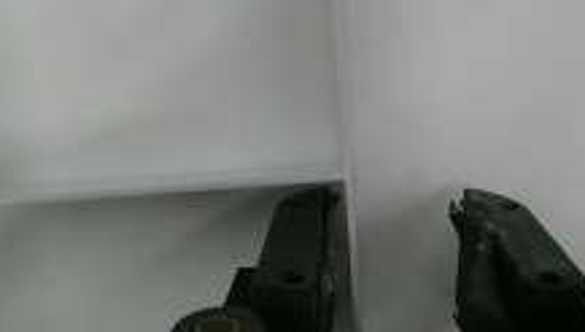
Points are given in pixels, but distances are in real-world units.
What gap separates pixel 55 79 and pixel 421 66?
2.69 inches

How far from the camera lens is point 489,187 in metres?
0.110

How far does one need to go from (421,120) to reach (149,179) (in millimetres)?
53

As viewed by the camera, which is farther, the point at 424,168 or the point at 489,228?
the point at 424,168

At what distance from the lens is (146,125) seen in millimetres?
114

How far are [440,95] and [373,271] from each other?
3.6 centimetres

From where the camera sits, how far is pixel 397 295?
11.2 centimetres

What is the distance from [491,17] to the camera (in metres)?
0.109

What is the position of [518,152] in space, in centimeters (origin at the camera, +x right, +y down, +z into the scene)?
(4.3, -0.3, 10.9)

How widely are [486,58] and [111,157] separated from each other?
73 millimetres

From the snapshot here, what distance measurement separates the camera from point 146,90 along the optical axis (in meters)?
0.114

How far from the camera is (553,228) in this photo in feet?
0.358

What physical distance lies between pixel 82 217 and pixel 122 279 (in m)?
0.014

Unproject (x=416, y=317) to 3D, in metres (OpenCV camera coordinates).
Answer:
(0.024, 0.030, 0.112)

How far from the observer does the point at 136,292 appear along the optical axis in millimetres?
115

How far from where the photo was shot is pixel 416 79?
110mm

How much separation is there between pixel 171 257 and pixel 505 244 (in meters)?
0.065

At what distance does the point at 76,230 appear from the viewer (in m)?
0.116

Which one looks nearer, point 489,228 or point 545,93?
point 489,228

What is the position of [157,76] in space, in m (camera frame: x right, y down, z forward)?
(-0.025, -0.016, 0.113)

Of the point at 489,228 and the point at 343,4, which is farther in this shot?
the point at 343,4
